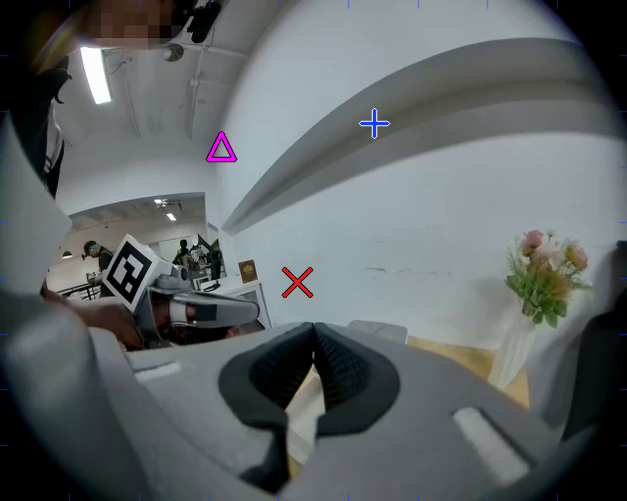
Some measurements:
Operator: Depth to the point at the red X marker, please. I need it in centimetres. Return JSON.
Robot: {"value_cm": 93.0}
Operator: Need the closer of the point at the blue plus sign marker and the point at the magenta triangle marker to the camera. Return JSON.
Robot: {"value": "point at the blue plus sign marker"}
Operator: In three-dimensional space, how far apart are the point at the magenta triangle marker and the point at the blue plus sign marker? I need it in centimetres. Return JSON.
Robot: {"value_cm": 207.4}
